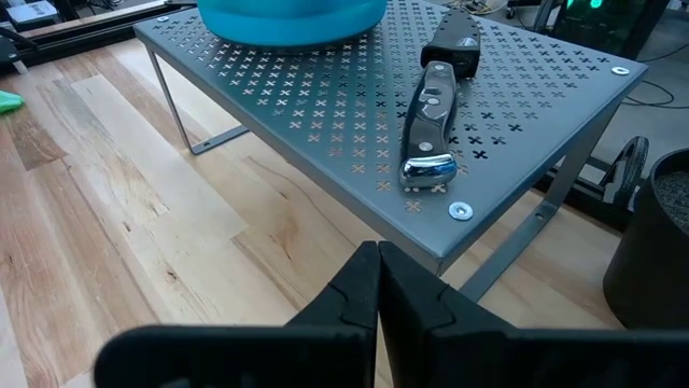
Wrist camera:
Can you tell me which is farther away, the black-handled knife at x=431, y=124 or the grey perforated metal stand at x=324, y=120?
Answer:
The grey perforated metal stand, I'd say.
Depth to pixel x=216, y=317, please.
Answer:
Pixel x=216, y=317 sits about 0.253 m away.
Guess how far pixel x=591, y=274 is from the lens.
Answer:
Depth: 0.272 m.
